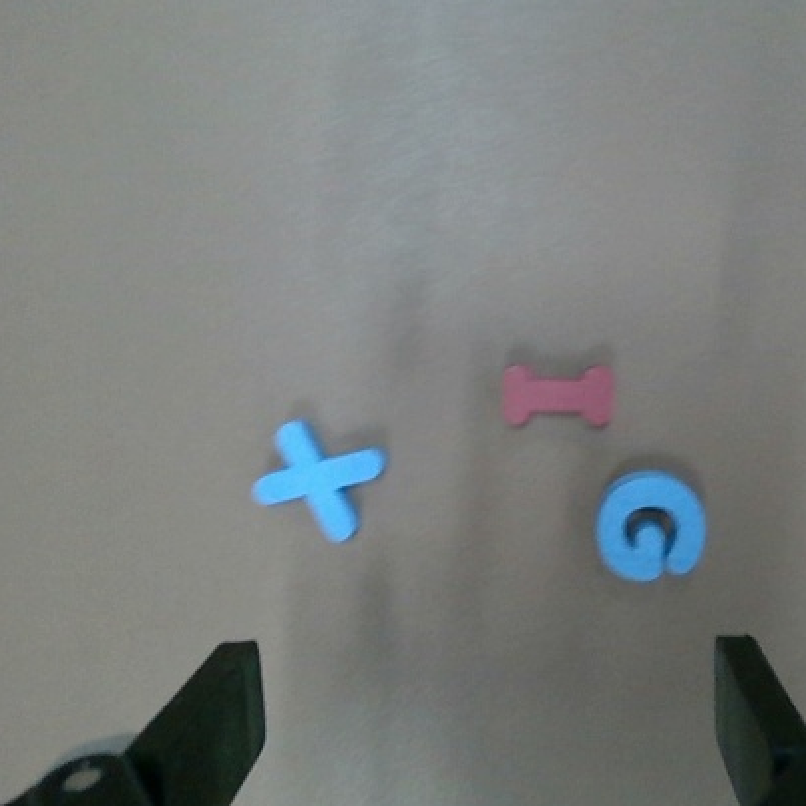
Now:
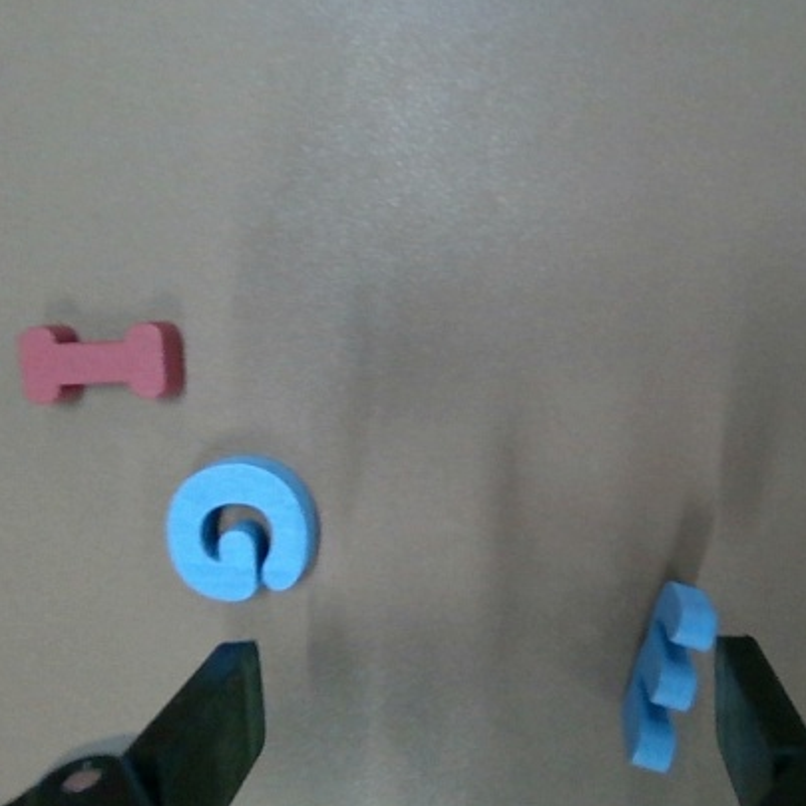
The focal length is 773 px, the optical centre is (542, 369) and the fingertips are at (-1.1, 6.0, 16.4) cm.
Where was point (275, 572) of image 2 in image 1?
[677, 560]
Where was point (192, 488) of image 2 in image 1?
[620, 493]
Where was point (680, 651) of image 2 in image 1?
out of view
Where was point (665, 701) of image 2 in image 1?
out of view
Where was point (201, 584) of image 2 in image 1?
[620, 567]
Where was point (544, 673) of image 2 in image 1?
out of view
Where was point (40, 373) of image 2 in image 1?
[518, 401]
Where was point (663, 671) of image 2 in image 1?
out of view
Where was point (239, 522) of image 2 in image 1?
[654, 521]
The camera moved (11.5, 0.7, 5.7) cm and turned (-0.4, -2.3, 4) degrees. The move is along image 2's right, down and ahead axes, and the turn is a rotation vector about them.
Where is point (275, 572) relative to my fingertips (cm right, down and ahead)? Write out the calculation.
Same point in image 1: (677, 560)
Lens distortion: small
Corrected for the turn = (677, 560) rotated by (0.4, 2.3, -4) degrees = (722, 545)
Parallax in x = 722 - 275 = 447 px
Pixels from centre = 722 - 542 = 180 px
Depth = (focal length · move right - pixels from centre · move ahead) / parallax = (773 · 11.5 - 180 · 5.7) / 447 = (8889.5 - 1026) / 447 = 7863.5 / 447 = 17.6 cm
Right of the camera = (x - centre x) · depth / focal length = (275 - 542) · 17.6 / 773 = -6.1 cm
Down from the camera = (y - centre y) · depth / focal length = (572 - 369) · 17.6 / 773 = 4.6 cm
From the fingertips = (right, down, depth) - fingertips = (-6.1, 4.6, 17.6) - (-1.1, 6.0, 16.4) = (-5.0, -1.4, 1.2) cm
Between the fingers? maybe
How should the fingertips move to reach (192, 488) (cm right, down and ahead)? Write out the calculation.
Same point in image 1: (620, 493)
Lens distortion: small
Corrected for the turn = (620, 493) rotated by (0.4, 2.3, -4) degrees = (660, 481)
Parallax in x = 660 - 192 = 468 px
Pixels from centre = 660 - 542 = 118 px
Depth = (focal length · move right - pixels from centre · move ahead) / parallax = (773 · 11.5 - 118 · 5.7) / 468 = (8889.5 - 672.6) / 468 = 8216.9 / 468 = 17.6 cm
Right of the camera = (x - centre x) · depth / focal length = (192 - 542) · 17.6 / 773 = -8.0 cm
Down from the camera = (y - centre y) · depth / focal length = (488 - 369) · 17.6 / 773 = 2.7 cm
From the fingertips = (right, down, depth) - fingertips = (-8.0, 2.7, 17.6) - (-1.1, 6.0, 16.4) = (-6.9, -3.3, 1.2) cm
Between the fingers? no
